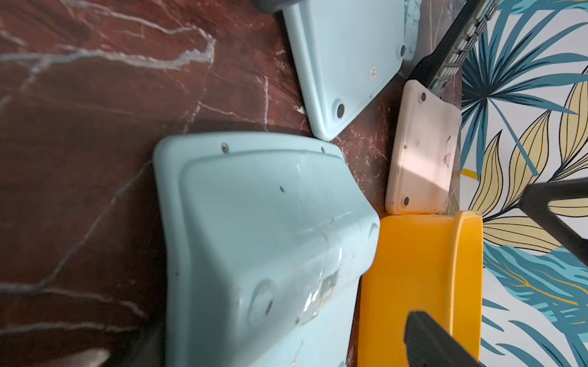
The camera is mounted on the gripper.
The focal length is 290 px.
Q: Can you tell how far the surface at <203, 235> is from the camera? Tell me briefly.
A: The surface at <203, 235> sits 8 cm from the camera.
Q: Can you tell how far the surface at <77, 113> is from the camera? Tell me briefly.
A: The surface at <77, 113> sits 8 cm from the camera.
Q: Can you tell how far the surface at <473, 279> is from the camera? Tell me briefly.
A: The surface at <473, 279> sits 26 cm from the camera.
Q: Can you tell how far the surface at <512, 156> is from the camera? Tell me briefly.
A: The surface at <512, 156> sits 67 cm from the camera.
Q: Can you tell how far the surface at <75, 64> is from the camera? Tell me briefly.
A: The surface at <75, 64> sits 7 cm from the camera.
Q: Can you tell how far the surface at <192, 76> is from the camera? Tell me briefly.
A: The surface at <192, 76> sits 10 cm from the camera.
